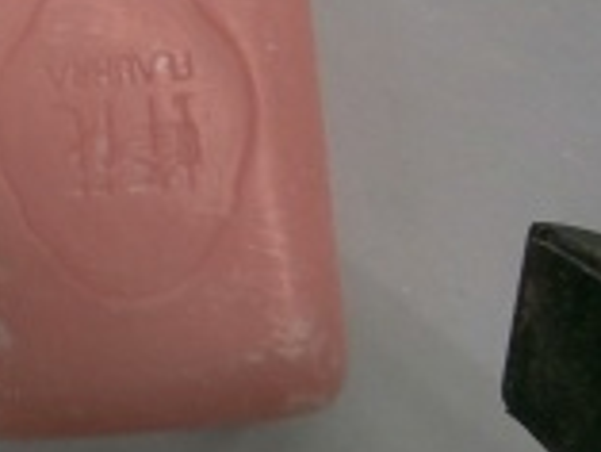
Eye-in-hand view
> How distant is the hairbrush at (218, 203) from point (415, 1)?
no hairbrush visible
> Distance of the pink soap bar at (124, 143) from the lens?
roughly 10.2 cm
